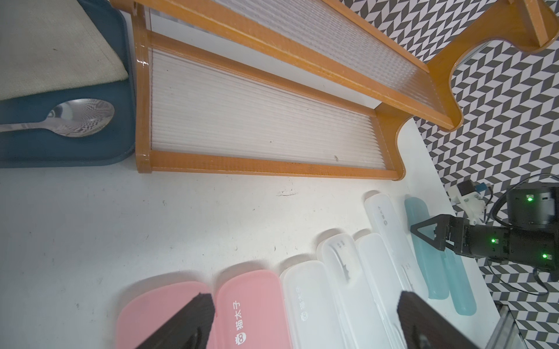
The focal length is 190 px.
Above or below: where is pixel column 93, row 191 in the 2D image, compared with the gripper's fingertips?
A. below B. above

B

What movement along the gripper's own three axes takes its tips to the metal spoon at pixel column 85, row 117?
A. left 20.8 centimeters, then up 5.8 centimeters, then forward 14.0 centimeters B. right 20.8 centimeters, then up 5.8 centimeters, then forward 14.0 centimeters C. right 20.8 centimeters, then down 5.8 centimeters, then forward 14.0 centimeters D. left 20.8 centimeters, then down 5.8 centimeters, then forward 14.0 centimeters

A

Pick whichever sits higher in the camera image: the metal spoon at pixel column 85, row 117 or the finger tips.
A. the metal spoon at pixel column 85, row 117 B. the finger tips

A

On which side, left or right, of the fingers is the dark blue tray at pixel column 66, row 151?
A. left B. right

A

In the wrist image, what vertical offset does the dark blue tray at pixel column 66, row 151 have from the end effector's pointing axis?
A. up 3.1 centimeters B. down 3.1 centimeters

A

